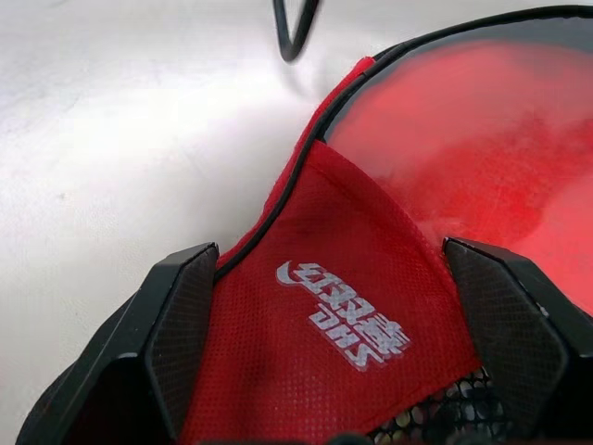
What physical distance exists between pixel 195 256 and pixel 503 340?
69 mm

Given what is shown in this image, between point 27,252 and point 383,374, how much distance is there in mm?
115

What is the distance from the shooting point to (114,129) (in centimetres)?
15.0

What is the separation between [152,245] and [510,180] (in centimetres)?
12.0

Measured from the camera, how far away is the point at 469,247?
0.09 metres

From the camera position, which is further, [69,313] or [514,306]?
[69,313]

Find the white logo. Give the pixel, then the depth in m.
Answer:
(345, 313), 0.092 m

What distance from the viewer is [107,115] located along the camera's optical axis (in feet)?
0.51

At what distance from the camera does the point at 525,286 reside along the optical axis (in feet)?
0.23

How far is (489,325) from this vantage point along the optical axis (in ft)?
0.26

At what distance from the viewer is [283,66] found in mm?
174

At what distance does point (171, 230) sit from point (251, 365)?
0.197 feet

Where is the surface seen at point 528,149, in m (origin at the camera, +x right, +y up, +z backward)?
(0.082, 0.025, -0.123)

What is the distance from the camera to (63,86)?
0.531 feet

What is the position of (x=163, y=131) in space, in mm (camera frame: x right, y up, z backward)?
(-52, 38, -151)

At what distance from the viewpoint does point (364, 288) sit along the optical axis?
97 mm

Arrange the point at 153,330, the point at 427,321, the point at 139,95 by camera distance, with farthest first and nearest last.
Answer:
the point at 139,95 > the point at 427,321 > the point at 153,330

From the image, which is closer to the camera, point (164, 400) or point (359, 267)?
point (164, 400)
